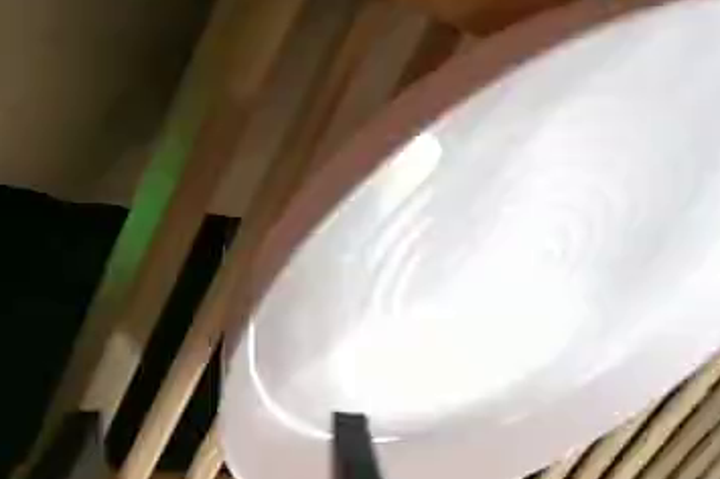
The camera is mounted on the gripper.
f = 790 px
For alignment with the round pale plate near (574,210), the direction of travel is right.
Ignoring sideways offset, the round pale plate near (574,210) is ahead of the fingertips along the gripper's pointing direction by 0.074 metres.
